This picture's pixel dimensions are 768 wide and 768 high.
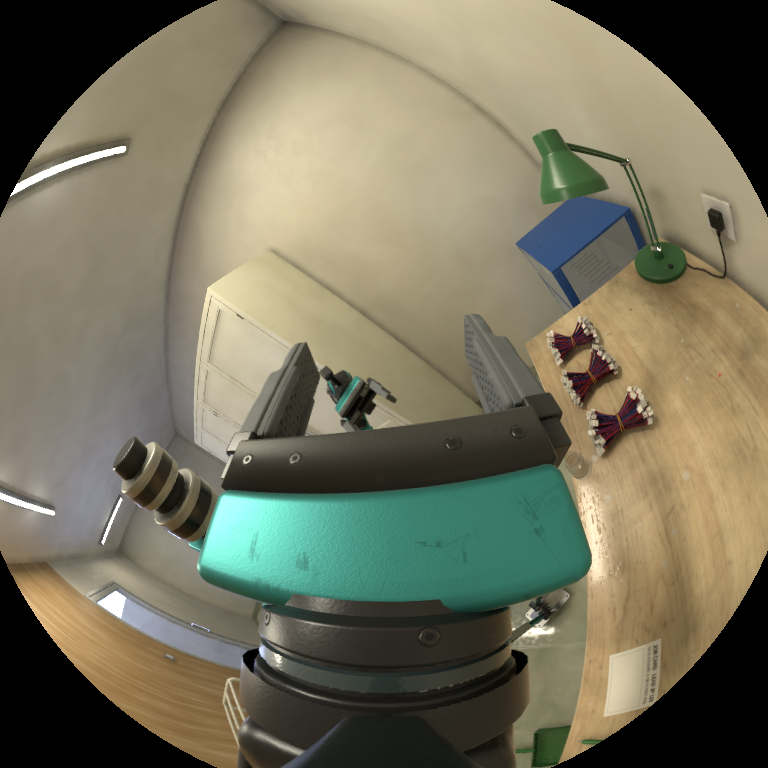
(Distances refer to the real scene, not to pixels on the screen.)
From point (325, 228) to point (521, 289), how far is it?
1.078 meters

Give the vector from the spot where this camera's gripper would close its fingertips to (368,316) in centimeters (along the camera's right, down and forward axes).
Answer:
(-9.2, -37.2, 128.7)

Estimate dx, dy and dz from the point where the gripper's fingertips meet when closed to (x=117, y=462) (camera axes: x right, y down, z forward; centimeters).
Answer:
(-31.9, 11.6, 1.6)

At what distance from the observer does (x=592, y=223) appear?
0.495 metres

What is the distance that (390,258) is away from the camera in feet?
3.859

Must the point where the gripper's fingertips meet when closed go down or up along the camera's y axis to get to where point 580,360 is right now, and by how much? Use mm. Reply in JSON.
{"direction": "up", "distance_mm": 34}

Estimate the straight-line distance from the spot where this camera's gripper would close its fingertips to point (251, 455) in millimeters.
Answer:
103

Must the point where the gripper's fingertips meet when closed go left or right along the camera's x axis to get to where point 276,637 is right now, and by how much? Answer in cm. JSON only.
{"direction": "left", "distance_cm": 2.1}

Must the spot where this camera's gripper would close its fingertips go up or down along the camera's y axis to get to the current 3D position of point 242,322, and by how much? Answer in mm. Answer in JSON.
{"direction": "up", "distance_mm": 236}

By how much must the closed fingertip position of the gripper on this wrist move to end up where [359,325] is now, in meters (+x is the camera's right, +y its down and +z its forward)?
(-0.135, -0.296, 1.194)

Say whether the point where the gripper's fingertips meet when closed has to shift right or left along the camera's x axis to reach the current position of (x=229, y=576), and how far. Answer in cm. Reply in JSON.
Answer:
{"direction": "left", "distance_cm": 3.8}

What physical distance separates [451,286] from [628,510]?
4.031 feet

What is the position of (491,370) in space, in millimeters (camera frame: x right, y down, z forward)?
(44, -5, 96)

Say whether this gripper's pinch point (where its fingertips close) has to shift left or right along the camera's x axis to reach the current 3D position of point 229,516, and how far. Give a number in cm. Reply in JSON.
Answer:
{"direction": "left", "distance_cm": 4.3}

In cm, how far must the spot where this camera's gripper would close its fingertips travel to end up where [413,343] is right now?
140.1

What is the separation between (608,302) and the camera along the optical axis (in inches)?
17.75

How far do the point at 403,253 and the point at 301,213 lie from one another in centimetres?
57.7

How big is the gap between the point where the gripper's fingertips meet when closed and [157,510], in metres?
0.352

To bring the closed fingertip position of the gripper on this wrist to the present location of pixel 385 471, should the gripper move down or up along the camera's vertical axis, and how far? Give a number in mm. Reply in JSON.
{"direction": "down", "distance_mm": 44}

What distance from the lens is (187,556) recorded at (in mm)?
2509
